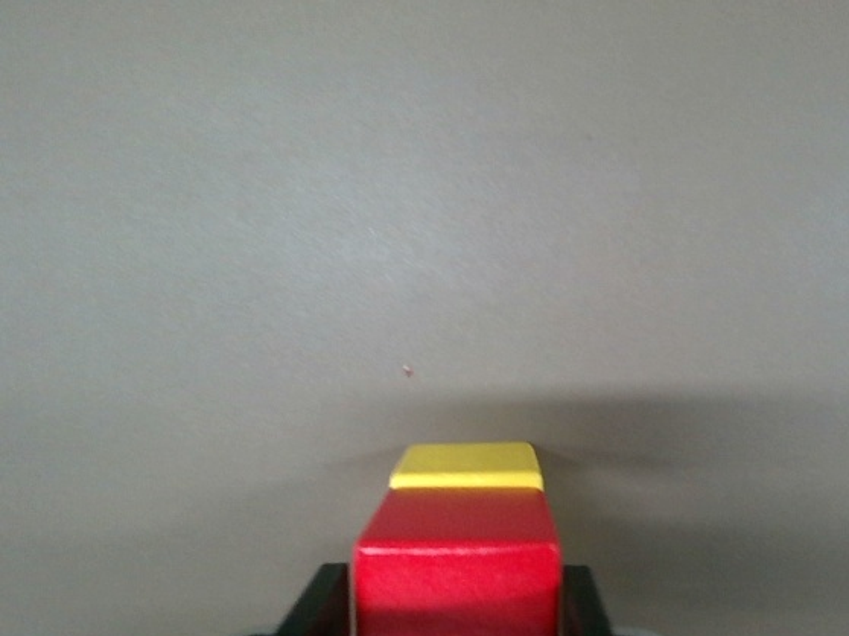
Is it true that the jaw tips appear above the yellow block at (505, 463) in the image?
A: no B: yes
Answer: A
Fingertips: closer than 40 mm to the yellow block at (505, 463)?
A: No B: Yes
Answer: A
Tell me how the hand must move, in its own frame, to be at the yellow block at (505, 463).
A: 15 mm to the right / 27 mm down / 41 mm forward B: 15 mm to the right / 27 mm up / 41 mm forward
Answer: B
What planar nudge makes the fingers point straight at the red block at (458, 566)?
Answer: 3 mm to the right / 18 mm up
